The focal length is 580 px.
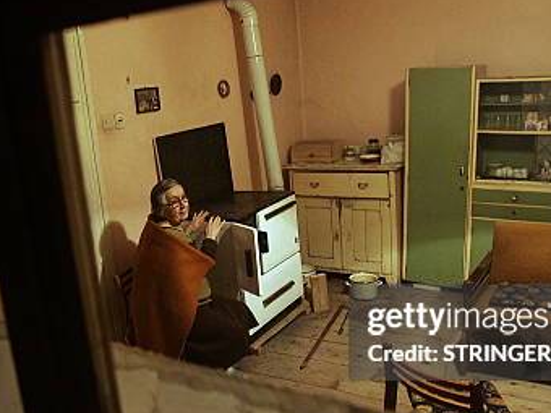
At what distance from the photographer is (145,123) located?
3538 millimetres

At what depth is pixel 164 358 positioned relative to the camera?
84 centimetres

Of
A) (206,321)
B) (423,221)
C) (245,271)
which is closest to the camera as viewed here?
(206,321)

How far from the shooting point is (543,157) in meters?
4.26

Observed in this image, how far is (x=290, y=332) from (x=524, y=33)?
2.73 m

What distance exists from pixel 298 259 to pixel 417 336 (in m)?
0.93

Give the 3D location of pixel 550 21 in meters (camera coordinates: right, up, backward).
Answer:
(1.94, 1.31, -4.22)

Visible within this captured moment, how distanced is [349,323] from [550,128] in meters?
1.94

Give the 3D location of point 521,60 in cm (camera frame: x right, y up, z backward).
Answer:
(180, 107, -436)

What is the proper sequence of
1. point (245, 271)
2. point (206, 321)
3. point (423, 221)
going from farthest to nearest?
point (423, 221), point (245, 271), point (206, 321)

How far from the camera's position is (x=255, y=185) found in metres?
4.66

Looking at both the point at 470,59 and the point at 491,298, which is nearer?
the point at 491,298

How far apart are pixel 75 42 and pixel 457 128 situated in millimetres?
2622

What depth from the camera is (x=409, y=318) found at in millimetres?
4080

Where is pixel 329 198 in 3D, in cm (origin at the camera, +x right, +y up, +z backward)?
(43, 6, -462)

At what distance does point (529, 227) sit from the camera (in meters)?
3.25

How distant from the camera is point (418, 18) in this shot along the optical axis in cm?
461

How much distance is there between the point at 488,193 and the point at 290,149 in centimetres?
161

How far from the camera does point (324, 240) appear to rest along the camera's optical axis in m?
4.73

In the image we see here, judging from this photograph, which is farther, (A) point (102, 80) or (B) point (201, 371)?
(A) point (102, 80)

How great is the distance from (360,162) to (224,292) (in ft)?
5.40

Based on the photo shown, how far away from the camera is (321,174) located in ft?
15.1

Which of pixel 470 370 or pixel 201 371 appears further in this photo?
pixel 470 370
